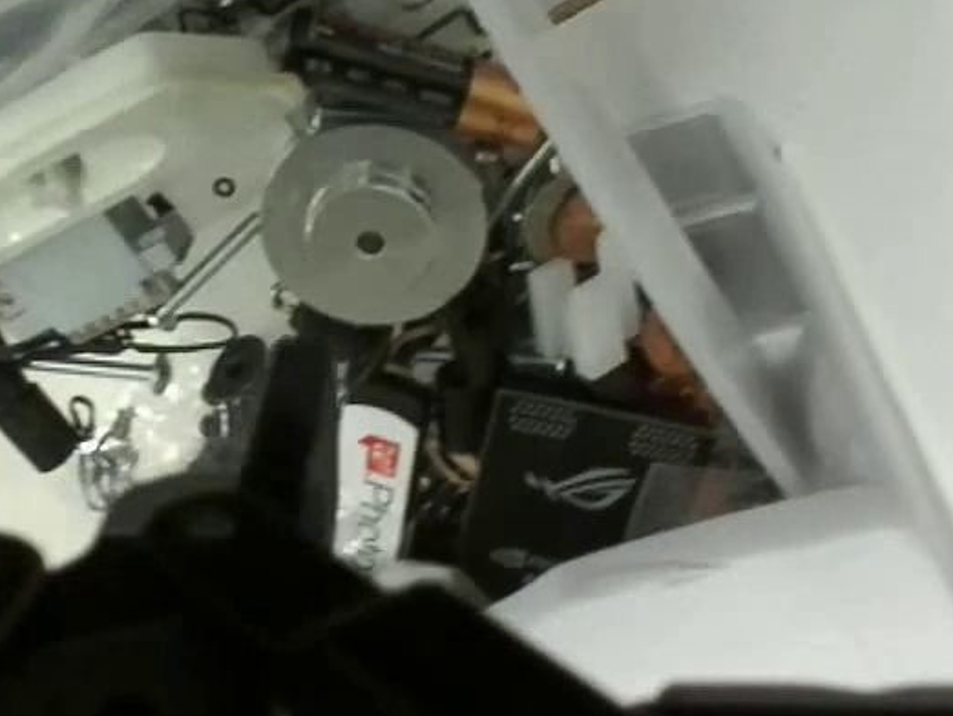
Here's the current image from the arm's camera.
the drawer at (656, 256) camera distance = 22 cm
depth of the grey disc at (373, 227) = 25 cm
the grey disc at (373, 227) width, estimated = 4 cm
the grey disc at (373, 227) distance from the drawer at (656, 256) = 6 cm
